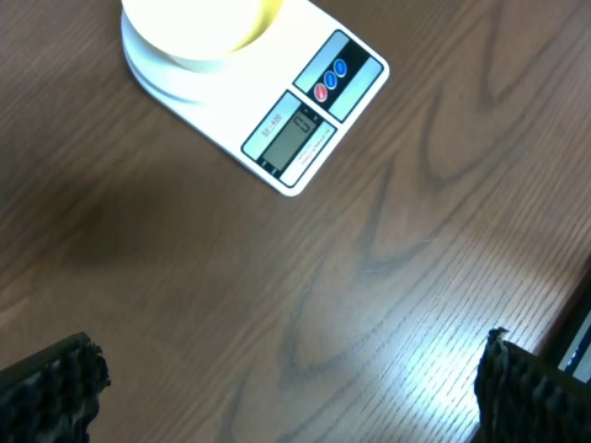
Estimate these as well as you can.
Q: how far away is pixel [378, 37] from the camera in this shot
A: around 14.8 in
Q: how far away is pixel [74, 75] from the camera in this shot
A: around 14.1 in
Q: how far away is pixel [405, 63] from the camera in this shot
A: around 14.7 in
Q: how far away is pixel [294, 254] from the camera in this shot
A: around 13.6 in
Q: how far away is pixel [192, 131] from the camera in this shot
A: around 14.0 in
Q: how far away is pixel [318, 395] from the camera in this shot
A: around 13.0 in
